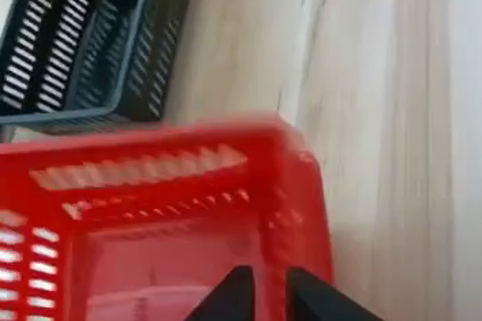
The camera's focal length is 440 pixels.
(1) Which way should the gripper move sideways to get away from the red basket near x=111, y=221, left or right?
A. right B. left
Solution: A. right
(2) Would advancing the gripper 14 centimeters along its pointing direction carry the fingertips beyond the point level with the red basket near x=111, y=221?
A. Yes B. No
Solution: A. Yes
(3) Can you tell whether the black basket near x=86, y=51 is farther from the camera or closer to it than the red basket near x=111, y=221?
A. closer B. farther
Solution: B. farther
